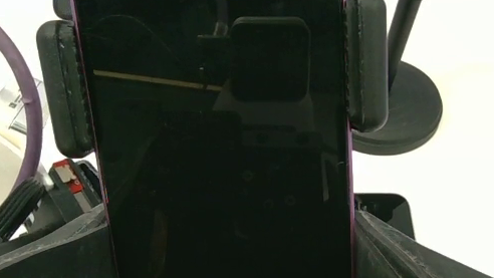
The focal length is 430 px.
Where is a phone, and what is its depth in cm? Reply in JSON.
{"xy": [209, 4], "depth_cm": 10.7}
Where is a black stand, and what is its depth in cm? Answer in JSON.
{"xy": [407, 131], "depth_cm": 36.3}
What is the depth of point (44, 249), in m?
0.094
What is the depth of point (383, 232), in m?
0.119
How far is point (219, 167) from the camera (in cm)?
11.3
